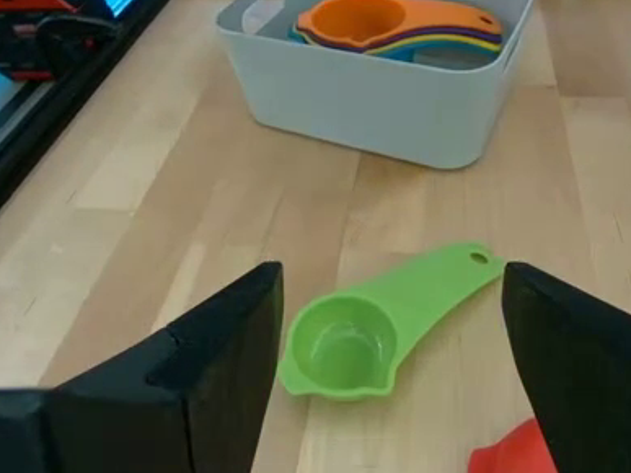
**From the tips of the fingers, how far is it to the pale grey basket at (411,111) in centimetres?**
22.1 cm

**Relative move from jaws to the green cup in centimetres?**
Left 0.3 cm; down 9.9 cm; forward 12.4 cm

